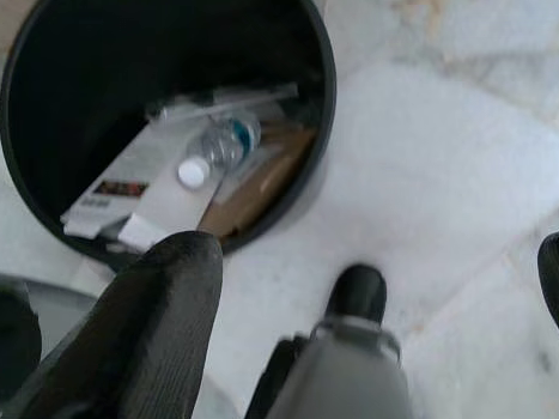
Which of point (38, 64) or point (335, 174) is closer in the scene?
point (38, 64)

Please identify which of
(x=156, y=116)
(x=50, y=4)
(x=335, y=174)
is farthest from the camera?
(x=335, y=174)

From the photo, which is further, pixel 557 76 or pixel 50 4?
pixel 557 76

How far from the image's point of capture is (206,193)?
0.497m

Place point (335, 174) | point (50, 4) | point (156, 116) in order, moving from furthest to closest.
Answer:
point (335, 174) > point (156, 116) > point (50, 4)

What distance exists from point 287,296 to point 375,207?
167 millimetres

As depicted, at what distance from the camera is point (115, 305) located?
7.1cm

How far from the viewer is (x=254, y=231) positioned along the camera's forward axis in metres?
0.404

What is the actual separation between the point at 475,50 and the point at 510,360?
1.327 feet

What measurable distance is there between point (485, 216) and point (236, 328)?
36.4cm

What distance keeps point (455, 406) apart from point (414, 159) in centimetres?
32.6

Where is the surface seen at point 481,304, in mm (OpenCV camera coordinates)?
(261, 123, 616)

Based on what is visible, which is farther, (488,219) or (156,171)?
(488,219)

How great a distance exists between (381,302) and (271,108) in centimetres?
27.3

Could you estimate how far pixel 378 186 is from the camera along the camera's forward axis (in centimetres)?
64.0

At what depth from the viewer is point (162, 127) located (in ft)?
1.784

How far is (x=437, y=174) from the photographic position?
0.628 metres

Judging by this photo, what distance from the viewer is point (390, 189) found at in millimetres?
638

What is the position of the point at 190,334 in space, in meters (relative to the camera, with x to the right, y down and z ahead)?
(-0.015, 0.021, 0.084)

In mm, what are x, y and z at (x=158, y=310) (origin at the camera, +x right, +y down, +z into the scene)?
(-17, 14, 71)

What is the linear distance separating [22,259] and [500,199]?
26.95 inches

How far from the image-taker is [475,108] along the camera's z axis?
621 millimetres

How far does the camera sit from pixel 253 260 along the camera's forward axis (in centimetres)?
66.6
